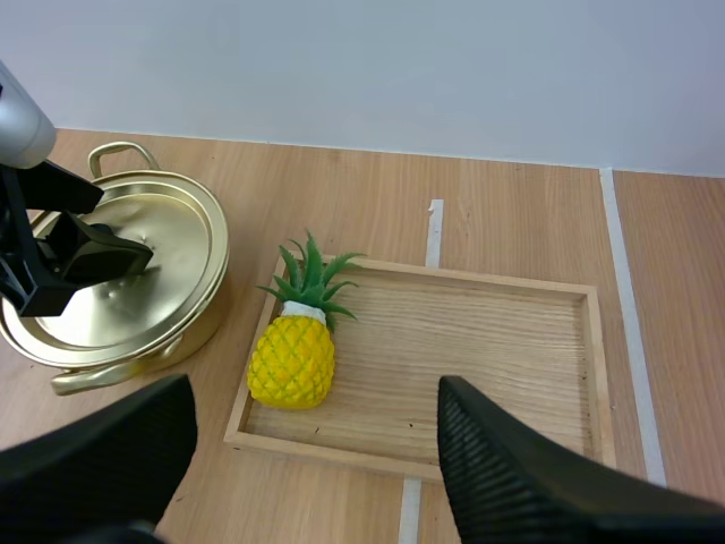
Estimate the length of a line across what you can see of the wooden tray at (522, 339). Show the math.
Actual size ≈ 15.6 cm
Edge pixels: (417, 476), (441, 270)
Size in pixels = √((441 - 417)² + (476 - 270)²) = 207 px
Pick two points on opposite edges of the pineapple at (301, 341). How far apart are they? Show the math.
Actual size ≈ 11.9 cm
Edge pixels: (293, 408), (314, 239)
Size in pixels = √((314 - 293)² + (408 - 239)²) = 170 px
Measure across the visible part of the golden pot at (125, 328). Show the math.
Actual size ≈ 18.2 cm
Edge pixels: (61, 395), (190, 179)
Size in pixels = √((190 - 61)² + (395 - 179)²) = 252 px
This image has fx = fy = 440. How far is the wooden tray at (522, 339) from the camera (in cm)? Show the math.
Depth = focal length · actual size / size in pixels = 440 · 15.6 / 207 = 33.2 cm
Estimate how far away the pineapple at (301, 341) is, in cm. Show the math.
Depth = focal length · actual size / size in pixels = 440 · 11.9 / 170 = 30.8 cm
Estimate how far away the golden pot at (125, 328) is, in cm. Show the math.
Depth = focal length · actual size / size in pixels = 440 · 18.2 / 252 = 31.8 cm
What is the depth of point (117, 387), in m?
0.348
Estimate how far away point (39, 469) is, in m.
0.064
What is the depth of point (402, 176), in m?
0.445
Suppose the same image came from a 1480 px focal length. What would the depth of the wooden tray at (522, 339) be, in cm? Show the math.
Depth = focal length · actual size / size in pixels = 1480 · 15.6 / 207 = 111.5 cm
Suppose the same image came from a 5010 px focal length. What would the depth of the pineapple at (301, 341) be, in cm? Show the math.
Depth = focal length · actual size / size in pixels = 5010 · 11.9 / 170 = 350.7 cm
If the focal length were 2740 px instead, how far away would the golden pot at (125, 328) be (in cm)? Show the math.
Depth = focal length · actual size / size in pixels = 2740 · 18.2 / 252 = 197.9 cm
